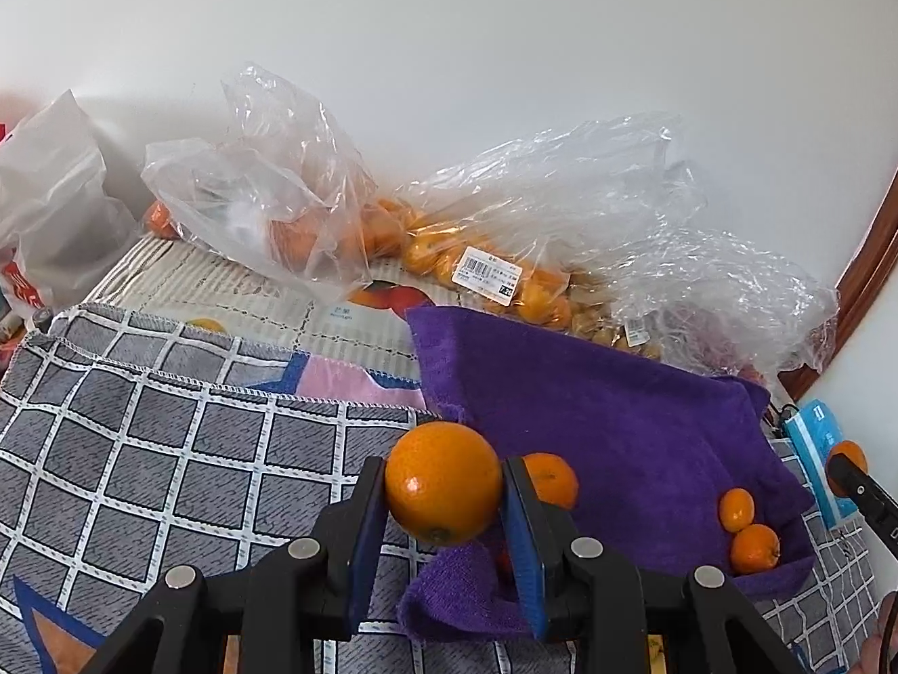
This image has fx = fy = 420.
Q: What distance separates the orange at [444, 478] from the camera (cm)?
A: Around 9.9 cm.
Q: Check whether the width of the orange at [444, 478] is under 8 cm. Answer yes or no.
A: yes
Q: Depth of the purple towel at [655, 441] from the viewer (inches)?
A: Looks like 12.1 in.
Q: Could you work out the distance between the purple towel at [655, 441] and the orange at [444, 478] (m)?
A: It's about 0.273 m.
